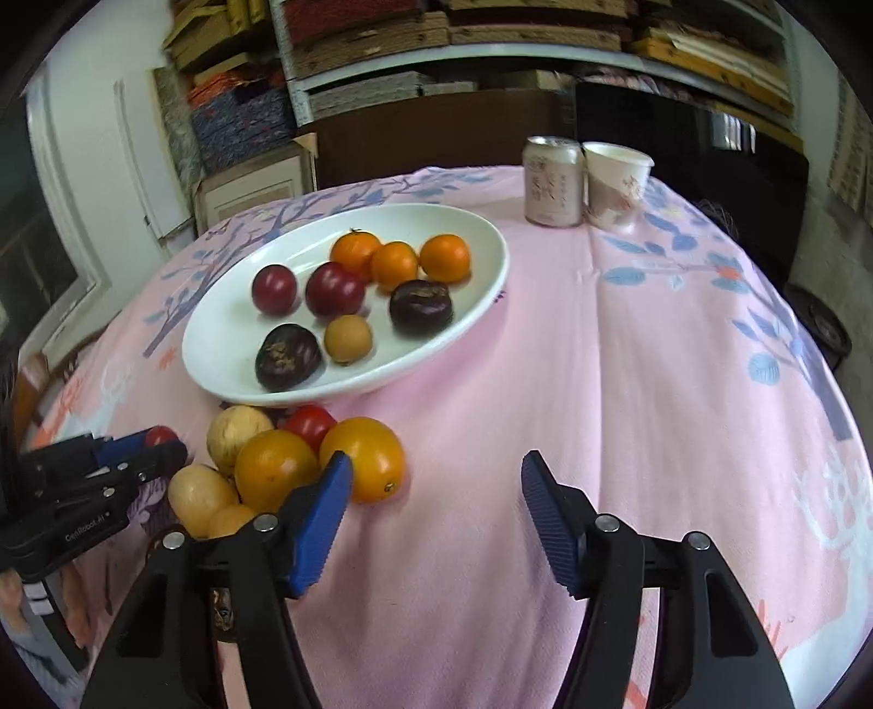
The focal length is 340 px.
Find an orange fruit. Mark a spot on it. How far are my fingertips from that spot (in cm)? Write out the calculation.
Where the fingertips would meet: pixel (441, 464), depth ≈ 12.9 cm
Orange fruit: pixel (443, 257), depth ≈ 22.4 cm
Forward = object depth - fingertip depth = 22.4 - 12.9 = 9.5 cm
Right of the fingertips ≈ 0.3 cm
Down from the fingertips ≈ -11.6 cm
Total distance = sqrt(forward^2 + right^2 + down^2) = sqrt(9.5^2 + 0.3^2 + (-11.6)^2) = 15.0 cm
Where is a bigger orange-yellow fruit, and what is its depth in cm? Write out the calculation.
Location: (374, 449)
Edge pixels: (335, 425), (396, 491)
Apparent size = sqrt((396 - 335)^2 + (491 - 425)^2) = 90 px
Real size ≈ 3.8 cm
Depth = focal length * real size / apparent size = 340 * 3.8 / 90 = 14.4 cm
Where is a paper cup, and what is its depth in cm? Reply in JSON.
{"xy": [616, 173], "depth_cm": 24.3}
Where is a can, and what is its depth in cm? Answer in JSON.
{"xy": [552, 161], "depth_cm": 26.2}
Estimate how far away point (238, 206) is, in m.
1.057
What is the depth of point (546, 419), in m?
0.163
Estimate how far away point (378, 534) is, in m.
0.135
